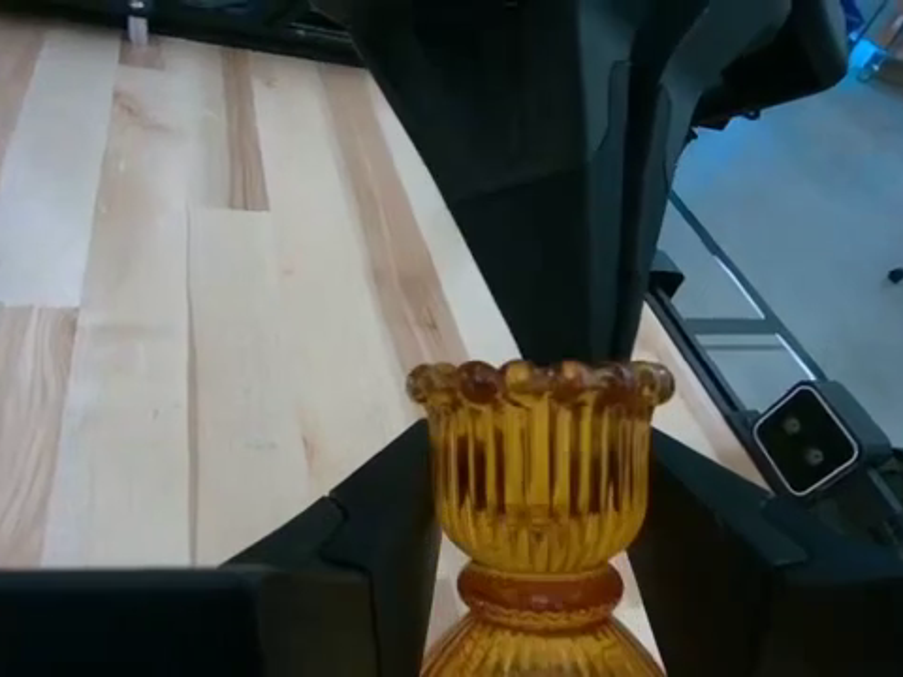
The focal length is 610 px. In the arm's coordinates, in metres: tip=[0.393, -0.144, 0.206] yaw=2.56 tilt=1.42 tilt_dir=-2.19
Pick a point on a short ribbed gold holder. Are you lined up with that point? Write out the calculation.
Short ribbed gold holder: pixel (540, 429)
Going straight down, the gripper lands at: (532, 451)
Error right in the picture ~ -0.006 m
Error up in the picture ~ -0.020 m (measured in the arm's xy plane; from this camera angle, the point appears above the landing spot)
Picture right, in the arm's axes = (cos(yaw), sin(yaw)) = (cos(2.56), sin(2.56)) = (-0.836, 0.549)
Picture up, in the arm's axes = (-sin(yaw), cos(yaw)) = (-0.549, -0.836)
Move = error right * picture right + error up * picture up = -0.006 * (-0.836, 0.549) + (-0.020) * (-0.549, -0.836) = (0.016, 0.013) m
Target = tip + move = (0.393, -0.144) + (0.016, 0.013) = (0.409, -0.131) m
Length of the move = sqrt(0.016**2 + 0.013**2) = 0.021 m
Lined up (within 0.02 m)? 0.021 >= 0.02, so no
